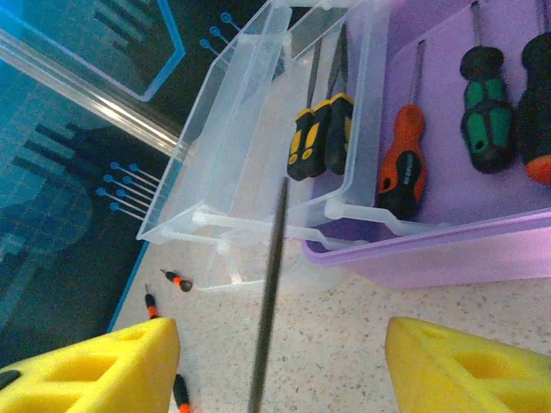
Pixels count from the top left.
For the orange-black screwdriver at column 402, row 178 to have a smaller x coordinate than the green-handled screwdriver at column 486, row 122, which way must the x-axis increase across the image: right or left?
Right.
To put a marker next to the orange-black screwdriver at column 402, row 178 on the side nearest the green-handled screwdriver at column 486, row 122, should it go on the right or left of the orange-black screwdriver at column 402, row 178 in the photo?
Right.
